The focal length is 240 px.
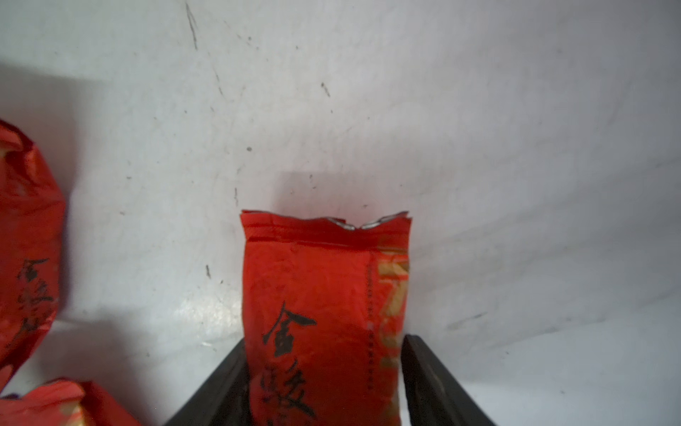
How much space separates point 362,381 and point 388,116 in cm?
8.0

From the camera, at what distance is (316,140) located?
88 mm

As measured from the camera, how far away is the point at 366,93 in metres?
0.086

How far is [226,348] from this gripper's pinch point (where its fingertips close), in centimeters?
4.5

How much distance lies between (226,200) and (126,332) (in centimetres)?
7.0

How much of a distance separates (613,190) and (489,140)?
0.050m

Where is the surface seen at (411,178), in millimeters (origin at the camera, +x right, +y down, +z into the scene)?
(30, -12, 89)

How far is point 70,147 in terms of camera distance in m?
0.090

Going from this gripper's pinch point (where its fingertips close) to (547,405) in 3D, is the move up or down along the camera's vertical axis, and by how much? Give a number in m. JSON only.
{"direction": "down", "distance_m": 0.024}

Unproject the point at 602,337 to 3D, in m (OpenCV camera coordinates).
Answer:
(0.108, 0.046, 0.095)

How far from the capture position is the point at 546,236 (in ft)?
0.297

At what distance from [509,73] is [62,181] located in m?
0.170

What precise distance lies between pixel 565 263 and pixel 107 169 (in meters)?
0.179

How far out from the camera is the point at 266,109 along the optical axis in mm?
87

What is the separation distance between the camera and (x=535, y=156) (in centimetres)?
8.7

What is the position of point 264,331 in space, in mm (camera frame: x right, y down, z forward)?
(-19, 31, 68)

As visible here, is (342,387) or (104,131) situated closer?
(342,387)

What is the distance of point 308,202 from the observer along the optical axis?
0.091m

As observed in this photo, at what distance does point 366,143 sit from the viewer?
0.289ft

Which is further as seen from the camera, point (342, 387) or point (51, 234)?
point (51, 234)

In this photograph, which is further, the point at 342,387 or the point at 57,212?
the point at 57,212

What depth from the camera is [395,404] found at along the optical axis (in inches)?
2.67

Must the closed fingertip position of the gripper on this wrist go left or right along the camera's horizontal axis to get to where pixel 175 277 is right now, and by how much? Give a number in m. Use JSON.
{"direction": "left", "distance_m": 0.064}

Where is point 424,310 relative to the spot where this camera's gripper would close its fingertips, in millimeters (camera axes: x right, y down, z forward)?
(36, -14, 1)

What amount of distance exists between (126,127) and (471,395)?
169mm
